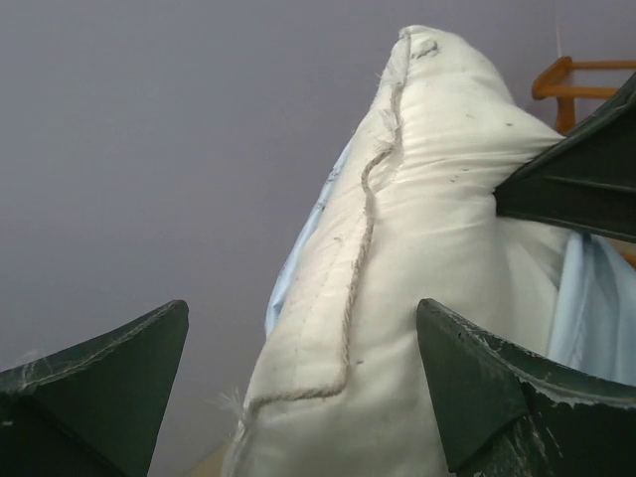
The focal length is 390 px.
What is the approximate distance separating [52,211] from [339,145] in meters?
0.428

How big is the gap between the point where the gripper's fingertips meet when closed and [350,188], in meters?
0.081

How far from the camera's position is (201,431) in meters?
0.768

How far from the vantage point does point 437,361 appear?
12.2 centimetres

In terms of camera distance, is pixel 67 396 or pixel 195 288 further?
pixel 195 288

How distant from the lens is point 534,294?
183mm

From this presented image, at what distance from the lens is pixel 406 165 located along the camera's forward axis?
0.196 meters

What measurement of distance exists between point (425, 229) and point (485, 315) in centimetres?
4.5

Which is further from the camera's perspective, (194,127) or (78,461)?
(194,127)

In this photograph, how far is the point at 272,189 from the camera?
0.630 m

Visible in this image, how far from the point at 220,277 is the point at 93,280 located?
0.607 feet

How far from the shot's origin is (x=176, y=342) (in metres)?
0.135

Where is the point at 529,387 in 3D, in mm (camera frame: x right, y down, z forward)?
(38, 27, 70)

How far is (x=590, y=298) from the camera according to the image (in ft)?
0.604

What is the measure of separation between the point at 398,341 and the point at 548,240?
109 mm

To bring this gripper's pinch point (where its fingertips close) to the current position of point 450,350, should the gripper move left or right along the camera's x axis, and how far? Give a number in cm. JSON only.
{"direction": "right", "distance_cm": 4.5}

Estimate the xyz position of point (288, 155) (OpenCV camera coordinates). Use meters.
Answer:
(-0.055, -0.138, 0.619)

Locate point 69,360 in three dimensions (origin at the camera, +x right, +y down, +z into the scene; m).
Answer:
(-0.057, 0.026, 0.086)

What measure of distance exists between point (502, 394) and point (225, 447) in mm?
838

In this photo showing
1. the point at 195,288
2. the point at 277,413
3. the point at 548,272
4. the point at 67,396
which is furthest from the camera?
the point at 195,288

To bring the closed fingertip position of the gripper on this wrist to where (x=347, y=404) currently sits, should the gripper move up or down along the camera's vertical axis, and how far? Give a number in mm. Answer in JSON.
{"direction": "down", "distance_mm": 31}

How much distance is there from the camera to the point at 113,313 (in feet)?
1.928

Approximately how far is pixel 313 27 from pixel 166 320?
54.6 centimetres

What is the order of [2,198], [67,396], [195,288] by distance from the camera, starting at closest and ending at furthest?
[67,396], [2,198], [195,288]

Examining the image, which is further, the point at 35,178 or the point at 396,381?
the point at 35,178

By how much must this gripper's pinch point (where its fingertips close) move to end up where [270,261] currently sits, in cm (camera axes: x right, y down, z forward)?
(-8.4, 1.1, 53.8)

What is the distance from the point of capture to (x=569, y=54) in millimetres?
789
